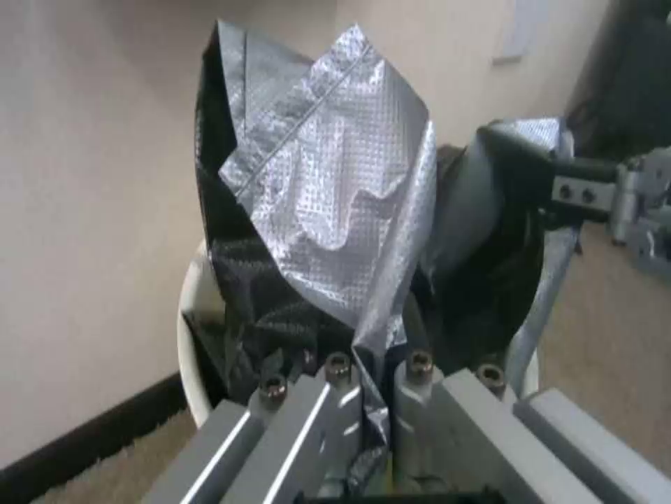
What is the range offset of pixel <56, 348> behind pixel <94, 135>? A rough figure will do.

roughly 7 cm

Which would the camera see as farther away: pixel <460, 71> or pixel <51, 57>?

pixel <460, 71>

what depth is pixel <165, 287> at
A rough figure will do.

roughly 38 cm

